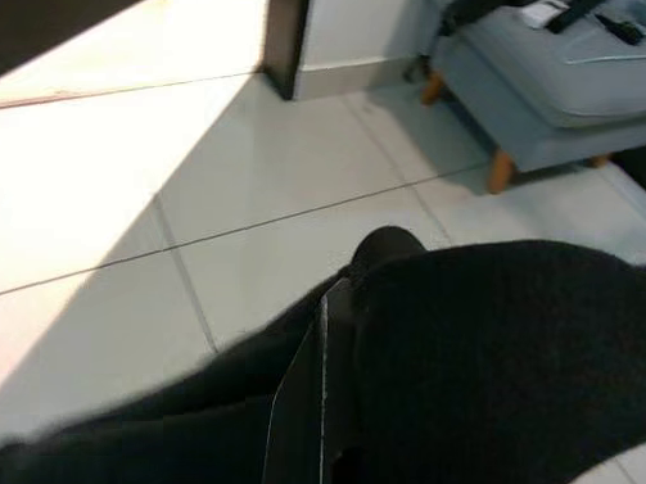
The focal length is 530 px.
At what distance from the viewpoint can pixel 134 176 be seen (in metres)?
1.047

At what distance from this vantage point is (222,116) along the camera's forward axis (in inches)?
47.17

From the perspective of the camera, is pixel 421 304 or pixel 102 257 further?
pixel 102 257

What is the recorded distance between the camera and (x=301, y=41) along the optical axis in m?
1.139

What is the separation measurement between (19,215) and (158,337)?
354 millimetres

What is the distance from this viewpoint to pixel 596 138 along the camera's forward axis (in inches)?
40.95

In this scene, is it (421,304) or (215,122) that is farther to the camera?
(215,122)

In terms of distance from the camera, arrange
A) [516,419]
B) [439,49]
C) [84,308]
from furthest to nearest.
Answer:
1. [439,49]
2. [84,308]
3. [516,419]

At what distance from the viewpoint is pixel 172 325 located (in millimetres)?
883

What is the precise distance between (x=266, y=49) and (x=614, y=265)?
4.203ft

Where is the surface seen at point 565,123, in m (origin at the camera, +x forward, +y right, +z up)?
(0.934, 0.440, 0.214)

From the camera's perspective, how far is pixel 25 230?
0.932 m

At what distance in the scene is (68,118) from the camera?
3.635ft

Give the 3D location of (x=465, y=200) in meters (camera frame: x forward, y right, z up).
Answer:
(1.176, 0.321, 0.093)

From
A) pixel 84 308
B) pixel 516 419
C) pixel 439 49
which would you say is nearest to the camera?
pixel 516 419

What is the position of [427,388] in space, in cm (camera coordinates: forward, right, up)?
(6.5, 1.3, -1.8)

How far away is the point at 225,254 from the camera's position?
978mm

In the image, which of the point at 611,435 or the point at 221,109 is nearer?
the point at 611,435

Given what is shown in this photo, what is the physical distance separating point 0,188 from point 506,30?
3.275 ft

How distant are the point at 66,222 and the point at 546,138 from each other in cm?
90.5

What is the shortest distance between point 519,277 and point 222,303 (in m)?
0.880

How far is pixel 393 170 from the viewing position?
3.921ft

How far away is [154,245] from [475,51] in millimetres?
736
